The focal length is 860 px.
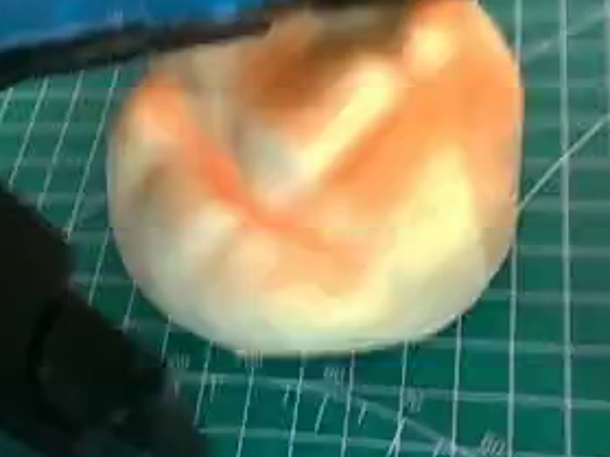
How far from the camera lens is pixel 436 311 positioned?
0.14 m

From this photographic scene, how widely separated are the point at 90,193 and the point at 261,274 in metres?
0.07

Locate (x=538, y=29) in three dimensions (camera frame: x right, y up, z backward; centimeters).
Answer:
(5.3, 4.5, -19.0)

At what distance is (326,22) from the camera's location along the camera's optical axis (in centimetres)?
13.8

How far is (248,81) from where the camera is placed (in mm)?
141

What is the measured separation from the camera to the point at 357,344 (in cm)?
14.6

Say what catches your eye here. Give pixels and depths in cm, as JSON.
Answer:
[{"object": "pale round bread bun", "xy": [320, 176], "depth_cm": 13.6}]

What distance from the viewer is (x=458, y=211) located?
138 mm

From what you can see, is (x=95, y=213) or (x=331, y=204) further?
(x=95, y=213)

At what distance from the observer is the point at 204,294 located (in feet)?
0.47

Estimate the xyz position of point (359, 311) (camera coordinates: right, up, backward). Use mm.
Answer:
(9, -13, -140)

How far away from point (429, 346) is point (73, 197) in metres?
0.09

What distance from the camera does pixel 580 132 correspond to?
0.578ft

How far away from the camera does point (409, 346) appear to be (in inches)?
6.43

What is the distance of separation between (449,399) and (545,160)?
5.3 centimetres
